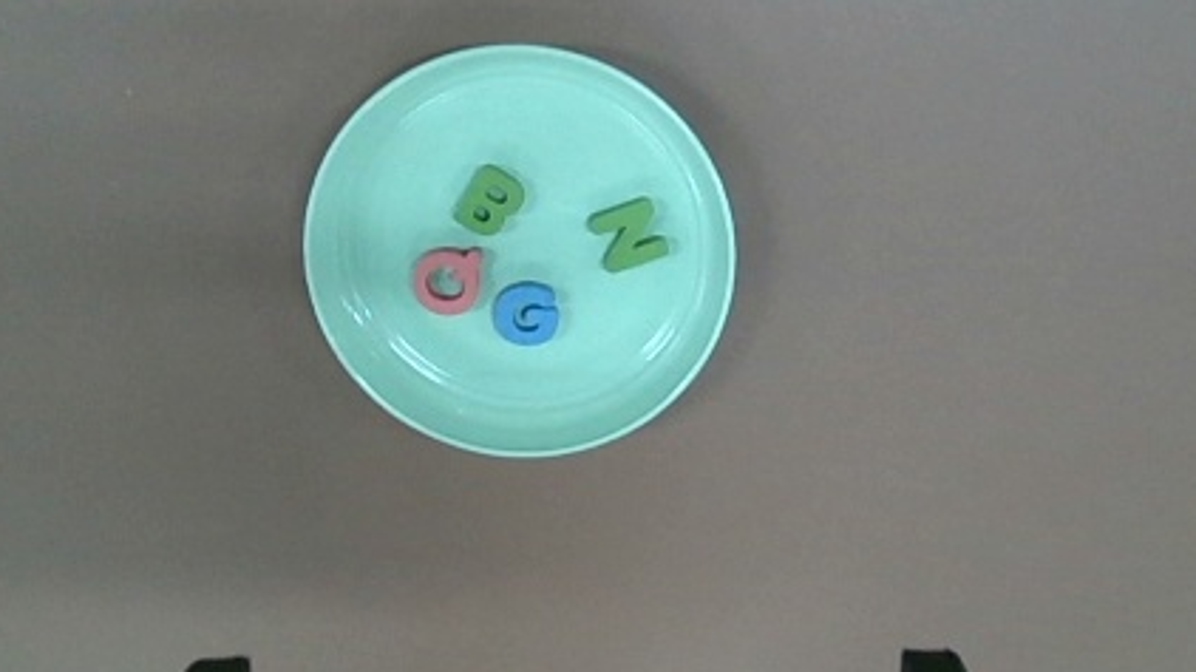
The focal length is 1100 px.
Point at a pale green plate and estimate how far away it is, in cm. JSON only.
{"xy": [375, 358], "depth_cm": 52.9}
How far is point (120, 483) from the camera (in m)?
0.57
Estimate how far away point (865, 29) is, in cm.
49.9
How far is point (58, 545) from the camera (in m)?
0.58
